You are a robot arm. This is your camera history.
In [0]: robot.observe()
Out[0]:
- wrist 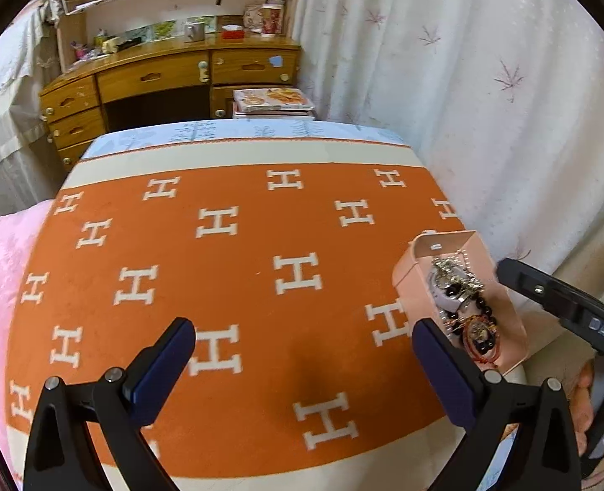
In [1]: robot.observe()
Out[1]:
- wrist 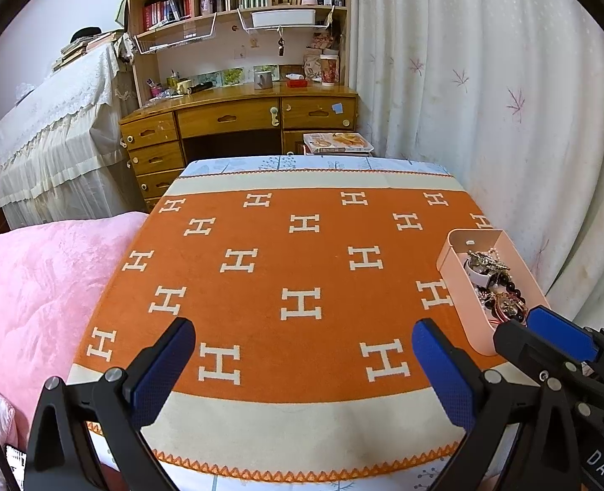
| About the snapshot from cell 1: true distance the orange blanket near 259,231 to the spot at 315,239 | 8.7 centimetres |
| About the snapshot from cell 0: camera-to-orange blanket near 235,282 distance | 25.0 centimetres |
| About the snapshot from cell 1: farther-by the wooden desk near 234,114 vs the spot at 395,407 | 83.1 centimetres |
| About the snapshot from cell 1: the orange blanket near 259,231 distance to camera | 39.4 centimetres |
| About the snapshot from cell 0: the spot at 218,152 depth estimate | 37.4 centimetres |
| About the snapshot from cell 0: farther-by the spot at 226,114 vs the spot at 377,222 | 63.0 centimetres |
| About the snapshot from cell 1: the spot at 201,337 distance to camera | 26.3 centimetres |
